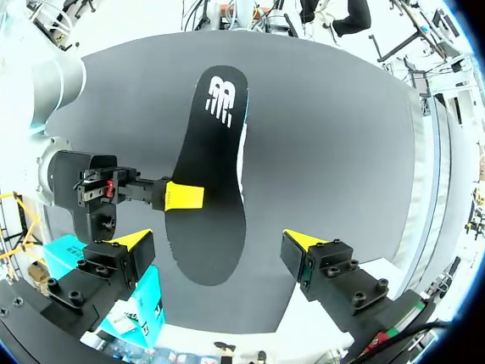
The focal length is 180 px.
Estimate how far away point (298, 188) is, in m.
0.403
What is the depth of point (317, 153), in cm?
39.8
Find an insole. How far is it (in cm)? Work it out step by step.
Location: (207, 236)
Opposite edges: (173, 175), (236, 176)
Apparent size = sqrt((236 - 173)**2 + (176 - 175)**2) = 63 px
Actual size ~ 6.6 cm
Distance = focal length * actual size / apparent size = 180 * 6.6 / 63 = 18.9 cm
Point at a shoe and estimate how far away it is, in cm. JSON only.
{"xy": [337, 37], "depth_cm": 104.2}
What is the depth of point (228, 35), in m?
0.405
